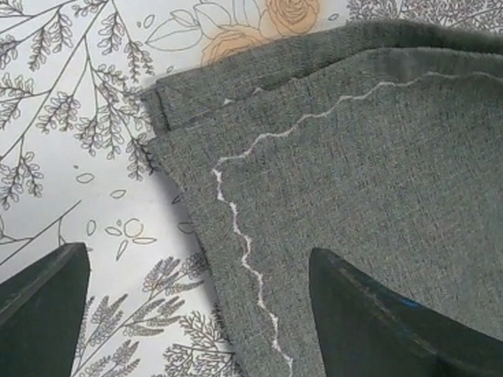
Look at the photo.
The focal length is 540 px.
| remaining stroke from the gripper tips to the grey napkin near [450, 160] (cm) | 11.1 |
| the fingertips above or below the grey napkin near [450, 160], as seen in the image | below |
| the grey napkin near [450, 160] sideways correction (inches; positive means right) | +5.2 |
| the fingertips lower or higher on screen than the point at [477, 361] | higher |
